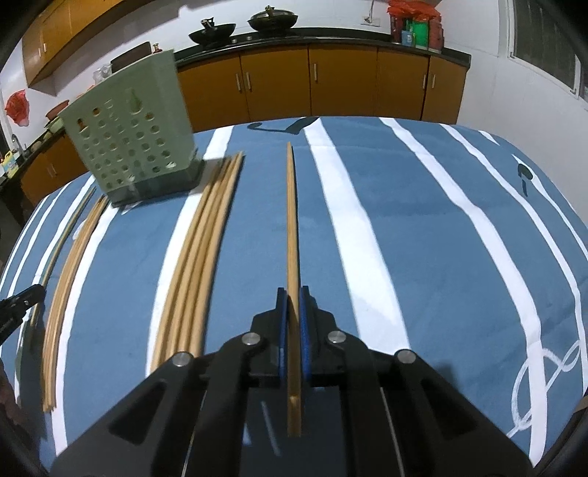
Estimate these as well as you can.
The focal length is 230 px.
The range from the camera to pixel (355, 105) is 120.0 centimetres.
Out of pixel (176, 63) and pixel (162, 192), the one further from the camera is pixel (176, 63).
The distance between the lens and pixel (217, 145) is 27.1 centimetres.
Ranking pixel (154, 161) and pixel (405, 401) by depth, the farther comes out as pixel (154, 161).
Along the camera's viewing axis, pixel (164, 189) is 21.1 centimetres out.
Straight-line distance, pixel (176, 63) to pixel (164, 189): 126.0 centimetres.
